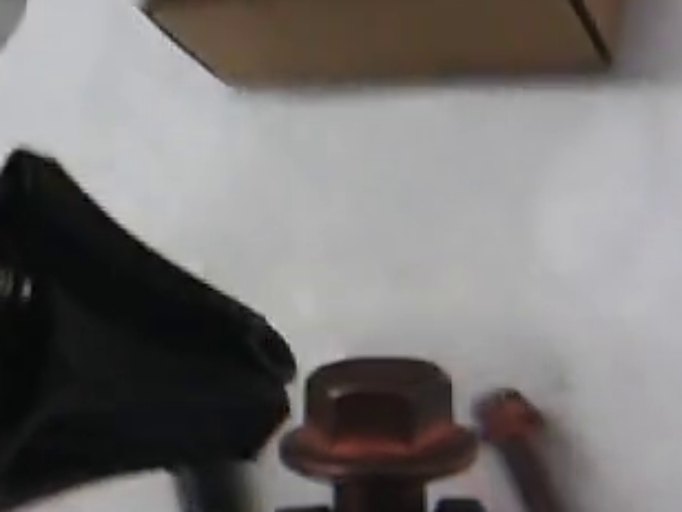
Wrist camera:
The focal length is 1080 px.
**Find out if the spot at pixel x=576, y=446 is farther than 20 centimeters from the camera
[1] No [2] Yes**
2

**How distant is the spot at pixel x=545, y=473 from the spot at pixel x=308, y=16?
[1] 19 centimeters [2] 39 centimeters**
1

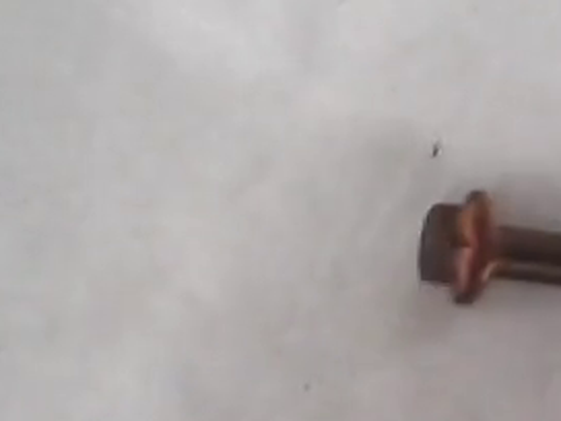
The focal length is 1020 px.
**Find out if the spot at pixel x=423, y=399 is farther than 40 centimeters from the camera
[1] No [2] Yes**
1

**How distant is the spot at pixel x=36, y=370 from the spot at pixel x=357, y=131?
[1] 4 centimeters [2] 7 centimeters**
2

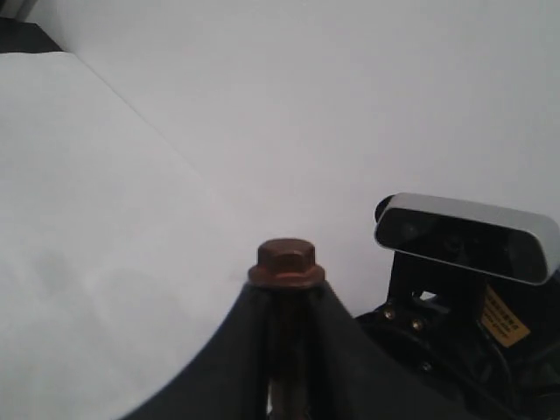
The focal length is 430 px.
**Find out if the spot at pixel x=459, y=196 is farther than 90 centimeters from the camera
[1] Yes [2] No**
2

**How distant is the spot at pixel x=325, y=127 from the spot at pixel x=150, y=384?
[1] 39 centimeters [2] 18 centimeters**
1

